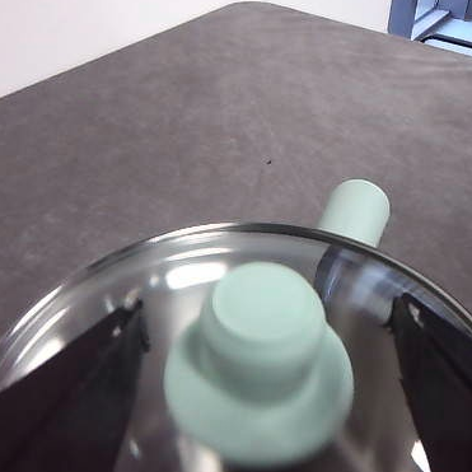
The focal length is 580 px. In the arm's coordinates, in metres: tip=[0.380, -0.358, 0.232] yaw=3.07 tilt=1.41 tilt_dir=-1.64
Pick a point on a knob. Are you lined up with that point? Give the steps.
Knob: at (261, 359)
Going straight down, the gripper lands at: (277, 438)
Offset right in the picture ≈ -0.003 m
Offset up in the picture ≈ 0.007 m
Picture right, in the arm's axes = (cos(yaw), sin(yaw)) = (cos(3.07), sin(3.07)) = (-0.997, 0.072)
Picture up, in the arm's axes = (-sin(yaw), cos(yaw)) = (-0.072, -0.997)
Move = offset right · picture right + offset up · picture up = -0.003 · (-0.997, 0.072) + 0.007 · (-0.072, -0.997) = (0.002, -0.007) m
Goal = tip + move = (0.380, -0.358) + (0.002, -0.007) = (0.382, -0.365) m
Length of the move = √(0.002² + (-0.007)²) = 0.007 m
Lined up (within 0.02 m)? 0.007 < 0.02, so yes
